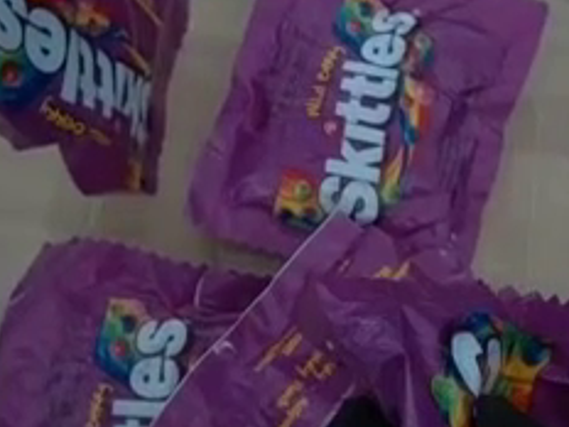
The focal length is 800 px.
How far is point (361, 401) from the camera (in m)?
0.10
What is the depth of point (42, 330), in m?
0.18
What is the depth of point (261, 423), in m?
0.16
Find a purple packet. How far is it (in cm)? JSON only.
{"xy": [383, 62], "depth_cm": 19.9}
